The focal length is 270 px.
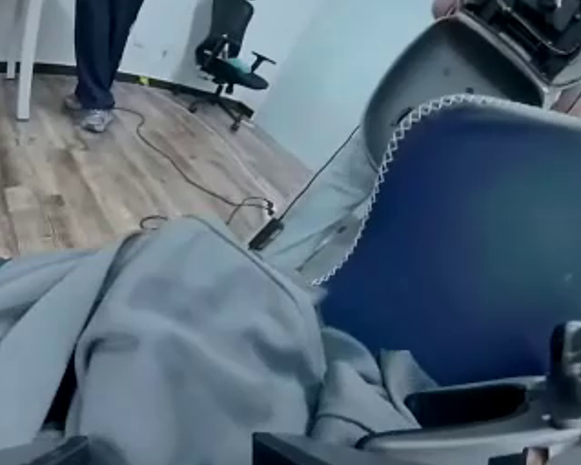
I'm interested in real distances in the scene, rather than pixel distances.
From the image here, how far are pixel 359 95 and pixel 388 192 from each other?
2398 millimetres

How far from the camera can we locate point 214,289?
0.495 feet

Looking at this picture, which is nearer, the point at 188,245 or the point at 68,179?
the point at 188,245

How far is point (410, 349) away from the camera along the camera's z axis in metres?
0.261

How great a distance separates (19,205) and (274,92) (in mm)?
2622

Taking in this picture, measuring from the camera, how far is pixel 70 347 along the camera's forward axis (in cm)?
9.0

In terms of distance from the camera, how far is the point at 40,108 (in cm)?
99.3

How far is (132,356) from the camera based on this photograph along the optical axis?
0.320 feet

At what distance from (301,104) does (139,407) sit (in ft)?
9.345

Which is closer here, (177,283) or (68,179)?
(177,283)

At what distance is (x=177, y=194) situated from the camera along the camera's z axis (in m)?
1.078

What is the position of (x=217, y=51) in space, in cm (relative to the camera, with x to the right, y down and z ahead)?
(-43.7, -140.5, 200.6)

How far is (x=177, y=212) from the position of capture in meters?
0.983

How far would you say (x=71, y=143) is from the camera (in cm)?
92.1

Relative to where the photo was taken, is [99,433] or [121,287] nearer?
[99,433]

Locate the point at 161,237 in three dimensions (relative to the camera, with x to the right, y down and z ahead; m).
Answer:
(-0.075, 0.001, 0.153)

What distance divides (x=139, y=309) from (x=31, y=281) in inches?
2.67

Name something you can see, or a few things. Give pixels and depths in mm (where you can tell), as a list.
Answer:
- garment [192, 371]: 112 mm
- chair [503, 261]
